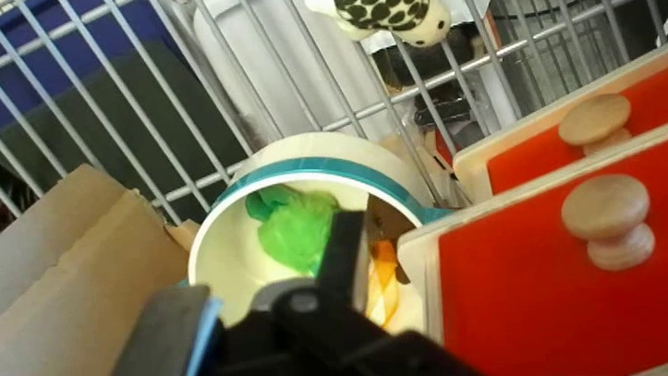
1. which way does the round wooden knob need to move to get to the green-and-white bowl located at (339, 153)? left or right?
left
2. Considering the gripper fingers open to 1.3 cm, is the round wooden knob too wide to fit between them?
yes
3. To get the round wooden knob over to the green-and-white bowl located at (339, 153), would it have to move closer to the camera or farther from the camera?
farther
